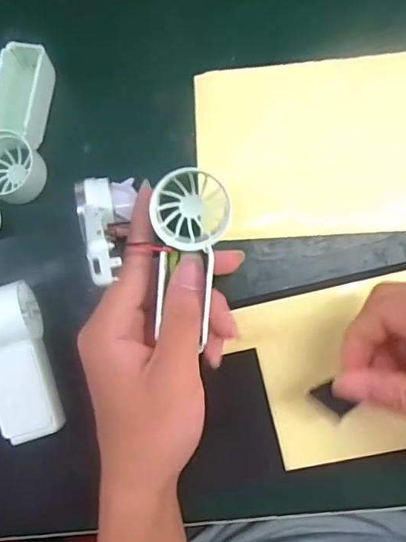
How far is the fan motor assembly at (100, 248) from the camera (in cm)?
27.5
